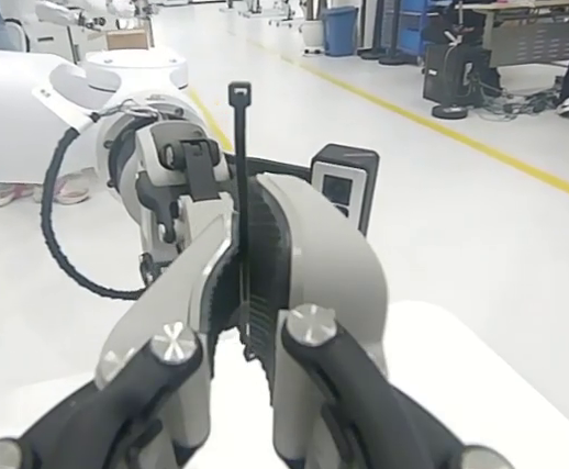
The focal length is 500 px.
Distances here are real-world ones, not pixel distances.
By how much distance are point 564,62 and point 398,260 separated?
2995 mm

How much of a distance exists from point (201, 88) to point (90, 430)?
4.478 meters

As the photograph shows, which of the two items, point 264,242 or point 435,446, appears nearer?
point 435,446

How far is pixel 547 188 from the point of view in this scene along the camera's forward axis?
8.361ft

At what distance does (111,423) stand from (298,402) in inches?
1.29

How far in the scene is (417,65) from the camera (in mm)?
4886

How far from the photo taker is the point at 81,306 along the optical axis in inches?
67.67

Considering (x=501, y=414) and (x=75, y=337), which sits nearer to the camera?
(x=501, y=414)

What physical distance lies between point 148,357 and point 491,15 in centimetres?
421.0

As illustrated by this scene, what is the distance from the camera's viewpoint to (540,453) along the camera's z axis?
0.475 meters

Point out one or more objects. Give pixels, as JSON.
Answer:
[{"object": "black zip tie", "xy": [240, 159]}]

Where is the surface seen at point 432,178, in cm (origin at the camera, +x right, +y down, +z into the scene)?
(76.6, -30.8, 266.4)

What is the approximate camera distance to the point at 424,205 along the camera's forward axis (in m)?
2.389

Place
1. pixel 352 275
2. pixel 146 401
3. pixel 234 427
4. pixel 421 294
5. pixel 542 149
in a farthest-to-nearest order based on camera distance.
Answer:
pixel 542 149 → pixel 421 294 → pixel 234 427 → pixel 352 275 → pixel 146 401

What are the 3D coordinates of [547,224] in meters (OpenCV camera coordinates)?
(1.125, -0.053, 2.234)

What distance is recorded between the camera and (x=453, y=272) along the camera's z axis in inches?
75.21

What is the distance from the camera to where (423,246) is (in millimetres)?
2062

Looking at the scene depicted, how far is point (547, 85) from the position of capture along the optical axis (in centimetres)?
385.9
